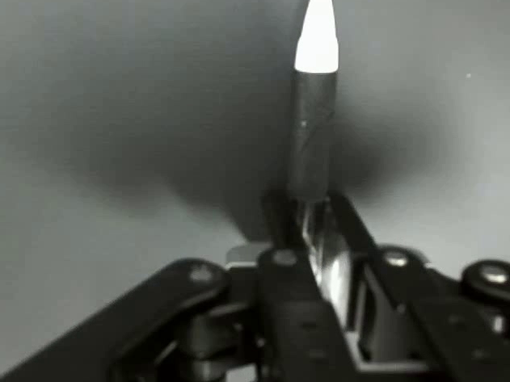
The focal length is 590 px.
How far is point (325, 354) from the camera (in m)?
0.090
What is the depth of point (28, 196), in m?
0.170
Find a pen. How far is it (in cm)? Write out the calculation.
Location: (314, 132)
Edge pixels: (291, 132), (332, 135)
Size in the image = sqrt((332 - 291)^2 + (135 - 132)^2) = 41 px
True size ≈ 1.1 cm
Distance = focal length * true size / size in the image = 590 * 1.1 / 41 = 15.8 cm
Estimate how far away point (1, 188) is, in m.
0.169
